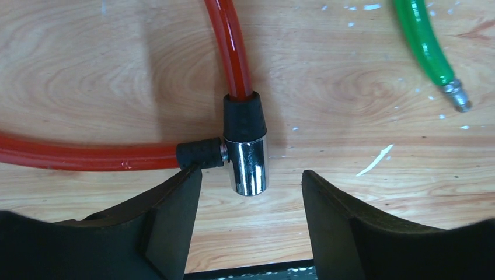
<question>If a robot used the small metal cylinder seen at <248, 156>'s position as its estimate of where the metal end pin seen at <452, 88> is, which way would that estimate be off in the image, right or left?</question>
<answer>Left.</answer>
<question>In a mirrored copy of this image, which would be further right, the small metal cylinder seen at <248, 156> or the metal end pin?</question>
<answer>The small metal cylinder.</answer>
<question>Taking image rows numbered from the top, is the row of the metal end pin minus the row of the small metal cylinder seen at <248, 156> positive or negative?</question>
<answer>Negative.</answer>
